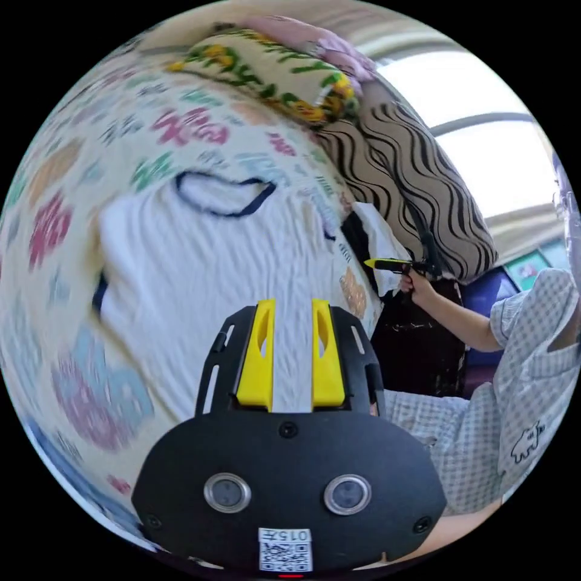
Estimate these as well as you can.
Input: Next: depth of pixel (315, 196) minus depth of pixel (291, 248). No need to be exact.
Output: 0.11 m
Input: What distance separates pixel (186, 378) from the camera? No need to be exact.
Output: 0.19 m
Input: Who's farther from the camera here, pixel (228, 249) or pixel (376, 278)?
Output: Pixel (376, 278)
Input: the depth at pixel (318, 265)? No need to be exact.
Output: 0.40 m
Input: Quick check: how far is pixel (186, 378) from pixel (318, 265)? No need to be exact.
Output: 0.35 m
